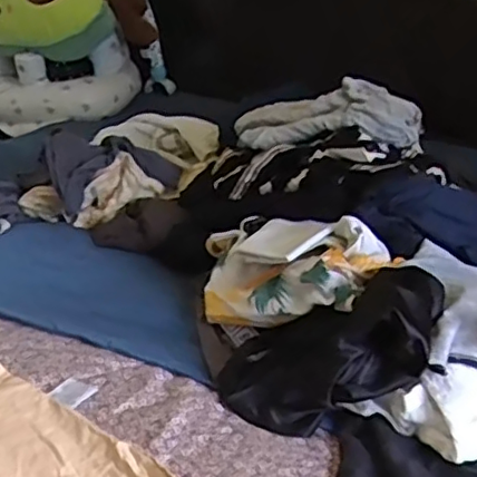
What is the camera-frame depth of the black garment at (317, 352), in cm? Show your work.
Edge pixels: (223, 404), (444, 291)
Real span across the line of sight: about 30.7 cm
Span in pixels = sqrt((444 - 223)^2 + (404 - 291)^2) = 248 px
Focal length: about 670 px
Depth = focal length * real span / span in pixels = 670 * 30.7 / 248 = 82.9 cm
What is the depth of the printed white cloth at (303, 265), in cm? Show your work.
Edge pixels: (216, 262), (403, 262)
Real span across the line of sight: about 26.3 cm
Span in pixels = 403 - 216 = 187 px
Depth = focal length * real span / span in pixels = 670 * 26.3 / 187 = 94.2 cm
